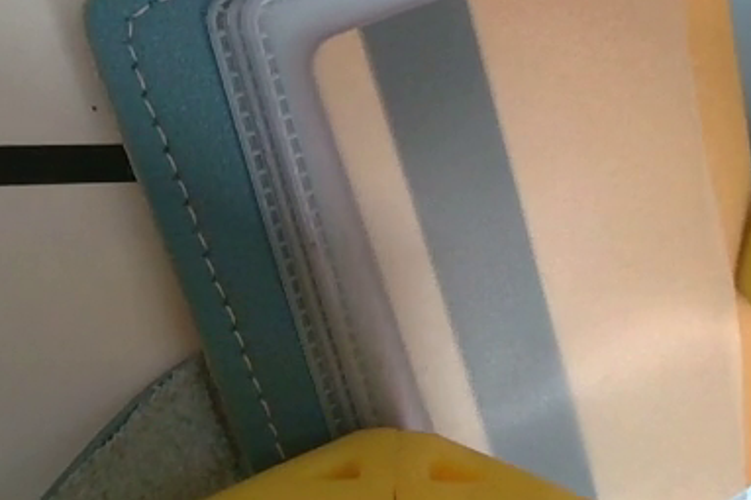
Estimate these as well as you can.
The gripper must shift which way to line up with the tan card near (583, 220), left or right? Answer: Right.
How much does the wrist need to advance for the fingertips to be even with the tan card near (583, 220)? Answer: 0.6 inches.
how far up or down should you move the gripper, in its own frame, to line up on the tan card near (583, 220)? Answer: Up: 1.0 inches.
